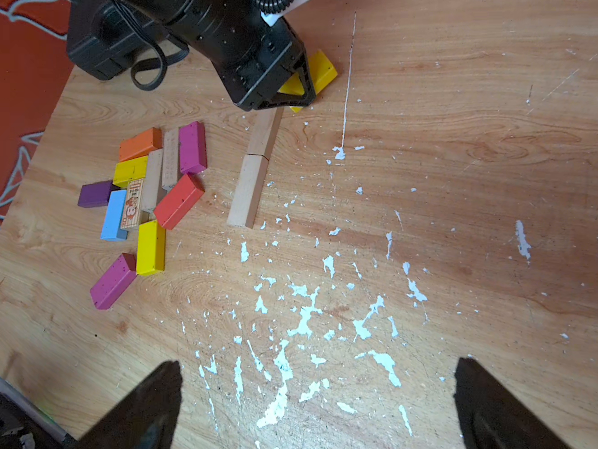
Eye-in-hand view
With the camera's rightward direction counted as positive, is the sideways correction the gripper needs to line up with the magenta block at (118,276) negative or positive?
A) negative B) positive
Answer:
A
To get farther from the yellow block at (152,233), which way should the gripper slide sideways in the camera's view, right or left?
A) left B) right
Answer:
B
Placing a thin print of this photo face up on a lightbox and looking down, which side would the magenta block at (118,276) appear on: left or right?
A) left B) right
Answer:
A
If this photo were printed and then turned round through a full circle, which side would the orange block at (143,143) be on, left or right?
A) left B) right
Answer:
A
